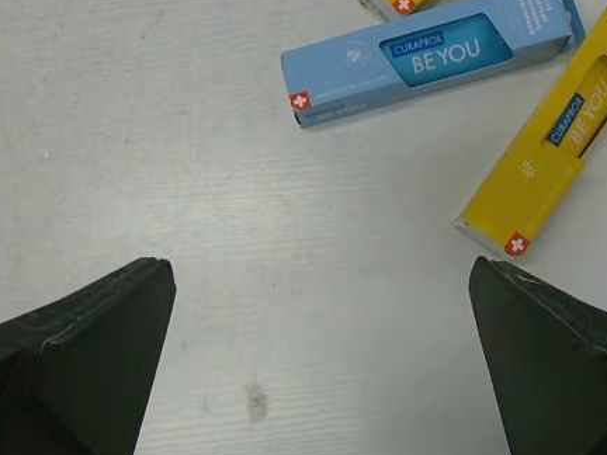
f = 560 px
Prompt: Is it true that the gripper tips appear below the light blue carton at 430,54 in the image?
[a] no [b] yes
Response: b

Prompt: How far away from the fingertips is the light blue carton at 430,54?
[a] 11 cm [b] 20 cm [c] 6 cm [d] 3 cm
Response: b

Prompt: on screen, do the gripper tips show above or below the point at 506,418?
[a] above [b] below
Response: a

